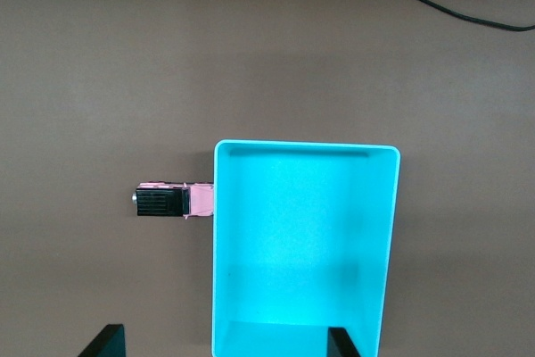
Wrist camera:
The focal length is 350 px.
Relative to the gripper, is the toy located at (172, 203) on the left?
Yes.
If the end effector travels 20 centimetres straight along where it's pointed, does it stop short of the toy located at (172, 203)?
Yes.
